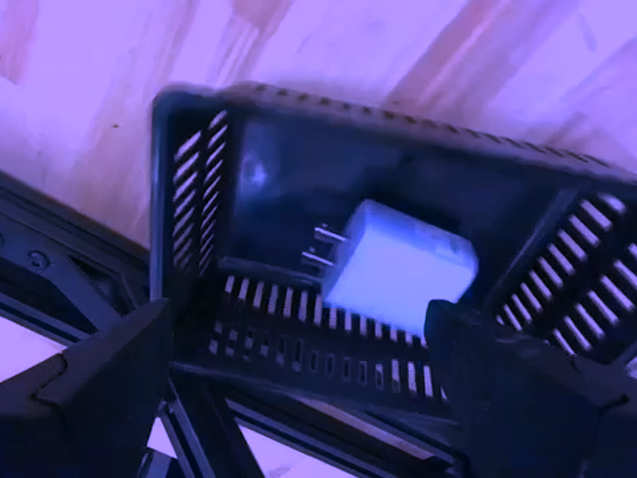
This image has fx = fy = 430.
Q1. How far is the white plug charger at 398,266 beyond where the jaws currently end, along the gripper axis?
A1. 4.4 centimeters along the approach axis.

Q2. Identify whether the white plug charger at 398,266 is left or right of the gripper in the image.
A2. My answer: right.

